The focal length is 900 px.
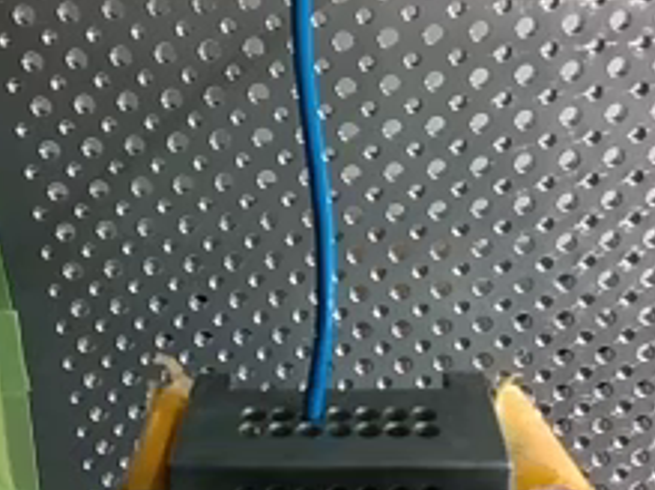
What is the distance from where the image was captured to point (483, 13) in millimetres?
399

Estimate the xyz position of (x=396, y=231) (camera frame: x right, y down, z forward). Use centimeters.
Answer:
(3.3, -0.6, 43.1)

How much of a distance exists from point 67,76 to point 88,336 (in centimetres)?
12.9

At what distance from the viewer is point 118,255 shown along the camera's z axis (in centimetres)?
43.8

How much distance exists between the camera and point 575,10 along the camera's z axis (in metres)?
0.398

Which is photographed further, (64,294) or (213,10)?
(64,294)

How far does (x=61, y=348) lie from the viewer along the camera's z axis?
455 millimetres

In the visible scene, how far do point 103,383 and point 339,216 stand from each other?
15.2cm

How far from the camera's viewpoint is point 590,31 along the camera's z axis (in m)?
0.400

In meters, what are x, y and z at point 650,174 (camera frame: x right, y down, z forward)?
(0.149, -0.032, 0.420)

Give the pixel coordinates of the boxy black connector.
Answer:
(339, 455)

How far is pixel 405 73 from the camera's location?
1.338ft

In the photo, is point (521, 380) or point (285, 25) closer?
point (285, 25)

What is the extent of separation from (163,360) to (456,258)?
0.514 feet

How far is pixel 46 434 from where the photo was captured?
0.472 meters

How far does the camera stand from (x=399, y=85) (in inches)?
16.13

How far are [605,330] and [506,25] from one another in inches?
6.18
